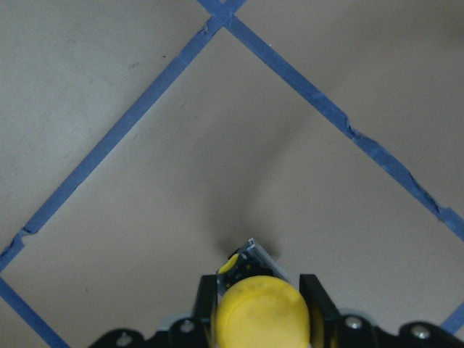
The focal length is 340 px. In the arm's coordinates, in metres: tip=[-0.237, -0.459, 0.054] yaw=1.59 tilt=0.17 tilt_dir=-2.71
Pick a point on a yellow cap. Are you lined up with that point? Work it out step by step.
Yellow cap: at (261, 315)
Where the gripper would land: (258, 295)
Gap right in the image ~ 0.001 m
Gap up in the image ~ -0.001 m
Image right, in the arm's axes = (cos(yaw), sin(yaw)) = (cos(1.59), sin(1.59)) = (-0.019, 1.000)
Image up, in the arm's axes = (-sin(yaw), cos(yaw)) = (-1.000, -0.019)
Move = gap right * image right + gap up * image up = 0.001 * (-0.019, 1.000) + (-0.001) * (-1.000, -0.019) = (0.001, 0.001) m
New position = tip + move = (-0.237, -0.459) + (0.001, 0.001) = (-0.236, -0.458) m
Distance to move = sqrt(0.001**2 + 0.001**2) = 0.001 m
Lined up (within 0.02 m)? 0.001 < 0.02, so yes
